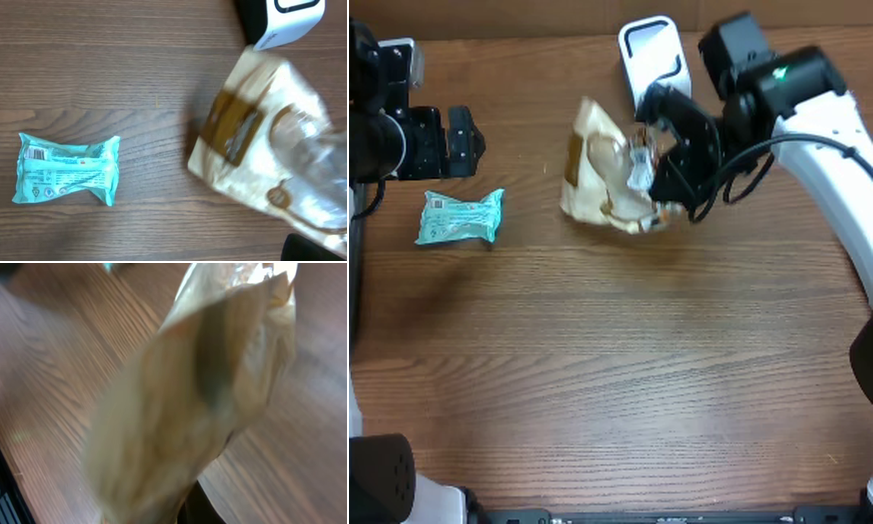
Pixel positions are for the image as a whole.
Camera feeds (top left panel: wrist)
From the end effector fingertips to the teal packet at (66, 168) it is 238 millimeters.
